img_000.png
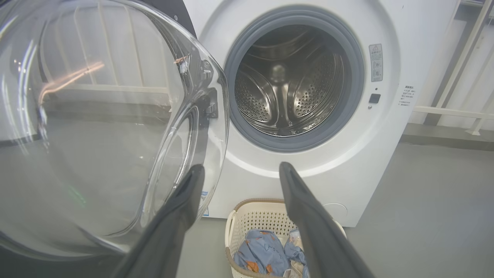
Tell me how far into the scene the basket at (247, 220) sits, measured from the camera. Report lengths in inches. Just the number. 22.7
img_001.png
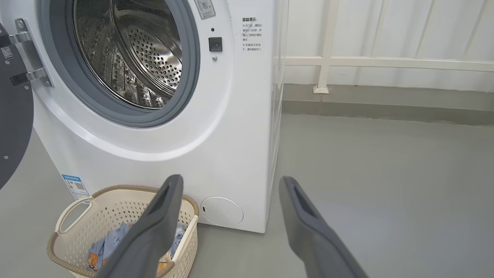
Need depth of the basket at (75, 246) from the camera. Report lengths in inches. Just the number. 19.1
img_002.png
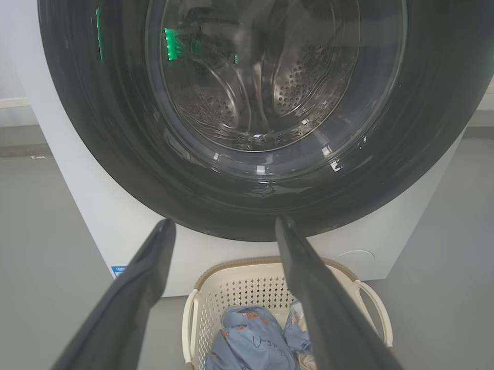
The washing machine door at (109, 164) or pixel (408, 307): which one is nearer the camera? washing machine door at (109, 164)
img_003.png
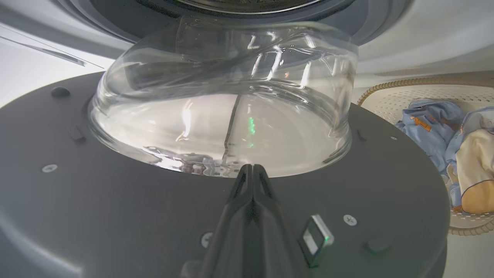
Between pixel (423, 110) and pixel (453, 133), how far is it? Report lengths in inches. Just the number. 2.7
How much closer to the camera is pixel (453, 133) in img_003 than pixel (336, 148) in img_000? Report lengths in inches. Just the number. 6.7
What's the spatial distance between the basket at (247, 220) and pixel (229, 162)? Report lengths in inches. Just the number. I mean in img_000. 7.7
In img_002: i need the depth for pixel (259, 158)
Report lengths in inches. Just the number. 15.8
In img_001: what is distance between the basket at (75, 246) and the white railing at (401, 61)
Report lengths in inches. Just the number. 51.4
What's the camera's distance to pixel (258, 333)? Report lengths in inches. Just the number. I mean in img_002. 16.2
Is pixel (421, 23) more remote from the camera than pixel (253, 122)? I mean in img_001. yep
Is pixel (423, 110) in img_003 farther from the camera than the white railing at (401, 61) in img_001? nope
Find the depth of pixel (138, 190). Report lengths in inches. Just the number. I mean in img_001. 22.3
